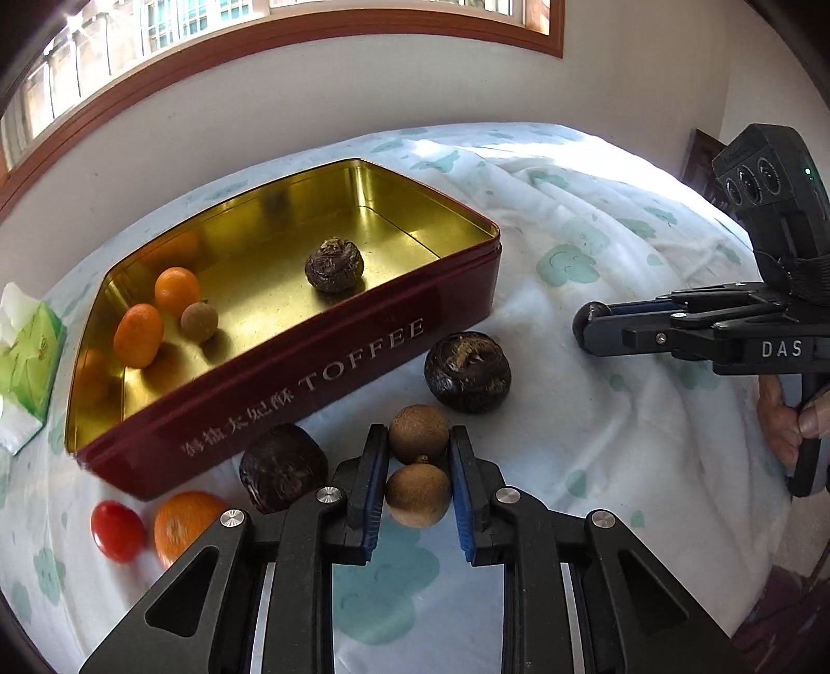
For the brown round fruit at (419, 431), the width is 0.022 metres.
Width-wise, the wrinkled dark fruit at (468, 375) comes in at 0.034 metres.
Going straight from the brown round fruit at (419, 431) to the wrinkled dark fruit at (468, 375) covers 0.031 metres.
